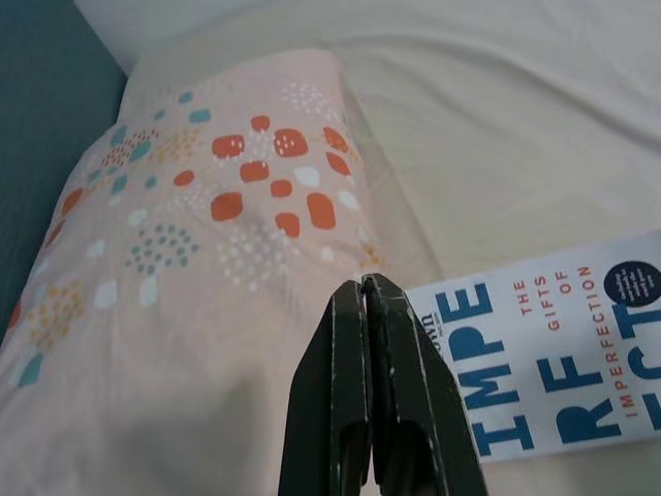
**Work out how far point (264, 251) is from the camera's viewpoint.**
32.4 cm.

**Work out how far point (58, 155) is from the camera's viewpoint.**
50.7 cm.

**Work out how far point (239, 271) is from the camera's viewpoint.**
31.7 cm.

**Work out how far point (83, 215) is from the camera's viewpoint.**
39.3 cm.

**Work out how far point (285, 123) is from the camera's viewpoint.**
43.0 cm.

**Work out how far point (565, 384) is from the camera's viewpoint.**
32.0 cm.

